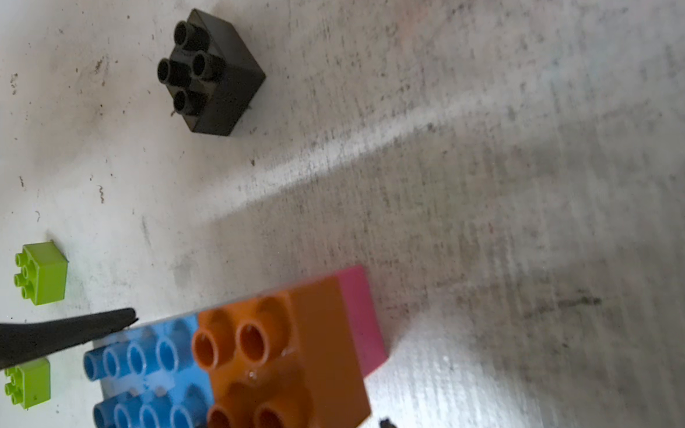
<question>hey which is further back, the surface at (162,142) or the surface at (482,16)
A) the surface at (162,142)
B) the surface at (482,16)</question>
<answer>A</answer>
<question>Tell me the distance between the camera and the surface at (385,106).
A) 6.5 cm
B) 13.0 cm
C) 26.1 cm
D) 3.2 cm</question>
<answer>B</answer>
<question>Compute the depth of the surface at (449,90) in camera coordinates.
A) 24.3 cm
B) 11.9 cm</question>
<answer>B</answer>
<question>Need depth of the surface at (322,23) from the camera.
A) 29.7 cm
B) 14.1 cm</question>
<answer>B</answer>
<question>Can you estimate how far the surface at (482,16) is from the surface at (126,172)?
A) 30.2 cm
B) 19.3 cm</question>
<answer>B</answer>
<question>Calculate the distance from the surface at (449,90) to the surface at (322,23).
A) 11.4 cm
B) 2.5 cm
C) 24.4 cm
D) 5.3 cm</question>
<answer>D</answer>
